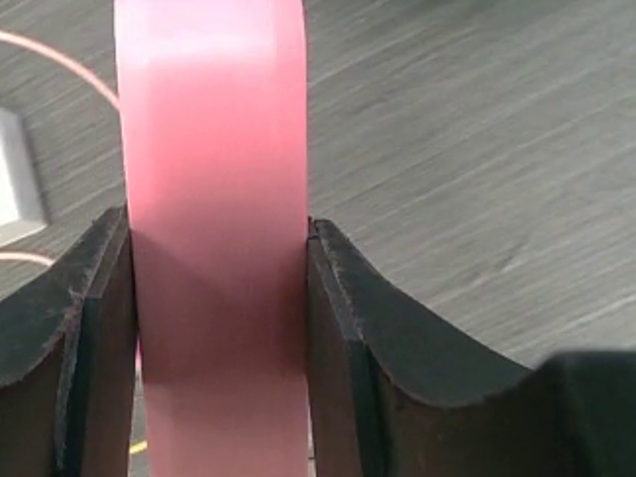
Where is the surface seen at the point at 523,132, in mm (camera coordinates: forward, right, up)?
(313, 81, 43)

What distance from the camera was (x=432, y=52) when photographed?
32.1 centimetres

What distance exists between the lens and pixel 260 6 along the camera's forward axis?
11.6 cm

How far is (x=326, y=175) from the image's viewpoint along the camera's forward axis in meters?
0.32

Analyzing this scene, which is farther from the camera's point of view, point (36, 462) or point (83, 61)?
point (83, 61)

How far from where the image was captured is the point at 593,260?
0.30 meters

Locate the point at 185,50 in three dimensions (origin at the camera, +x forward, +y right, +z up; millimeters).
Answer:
(114, -20, 29)

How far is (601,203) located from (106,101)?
214 mm

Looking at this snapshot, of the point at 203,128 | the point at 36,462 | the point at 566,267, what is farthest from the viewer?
the point at 566,267

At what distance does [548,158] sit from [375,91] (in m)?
0.07

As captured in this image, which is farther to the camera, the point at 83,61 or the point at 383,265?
the point at 83,61

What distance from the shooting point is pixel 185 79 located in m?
0.12

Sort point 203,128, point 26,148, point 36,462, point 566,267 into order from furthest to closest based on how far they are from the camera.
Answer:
point 26,148 > point 566,267 > point 203,128 > point 36,462

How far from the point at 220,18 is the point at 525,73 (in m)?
0.23

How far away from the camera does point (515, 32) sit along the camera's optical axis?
0.32 metres

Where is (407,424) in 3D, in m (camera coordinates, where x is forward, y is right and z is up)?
(0.064, 0.007, -0.015)

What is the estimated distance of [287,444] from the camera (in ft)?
0.47

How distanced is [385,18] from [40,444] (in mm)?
285

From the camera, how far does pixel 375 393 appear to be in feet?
0.26

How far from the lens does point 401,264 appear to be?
31.6 centimetres

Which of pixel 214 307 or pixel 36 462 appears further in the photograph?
pixel 214 307
